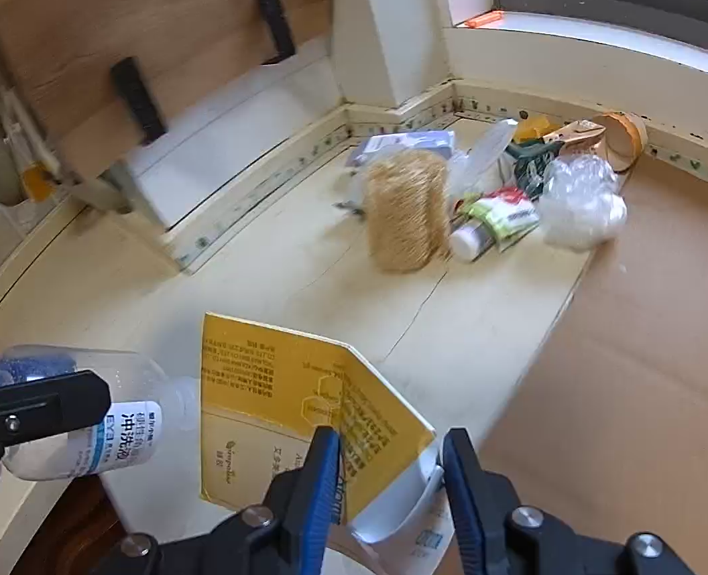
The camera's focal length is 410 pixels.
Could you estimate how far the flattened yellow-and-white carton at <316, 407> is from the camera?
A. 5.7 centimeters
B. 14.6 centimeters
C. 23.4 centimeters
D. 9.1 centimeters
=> B
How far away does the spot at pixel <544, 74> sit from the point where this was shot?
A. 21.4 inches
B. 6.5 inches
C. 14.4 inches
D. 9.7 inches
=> C
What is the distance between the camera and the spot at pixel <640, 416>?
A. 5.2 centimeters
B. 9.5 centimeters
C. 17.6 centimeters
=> C
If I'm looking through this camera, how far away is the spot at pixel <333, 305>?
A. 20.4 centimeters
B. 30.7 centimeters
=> B
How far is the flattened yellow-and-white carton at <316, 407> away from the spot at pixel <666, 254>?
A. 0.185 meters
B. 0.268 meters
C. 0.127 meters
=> B
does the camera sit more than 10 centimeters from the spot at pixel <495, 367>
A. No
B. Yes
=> B
